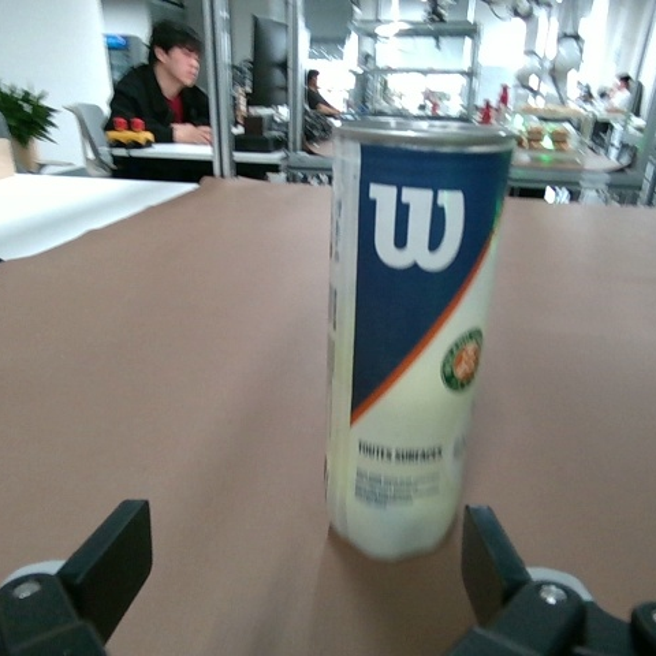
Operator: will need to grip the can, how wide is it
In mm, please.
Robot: 67
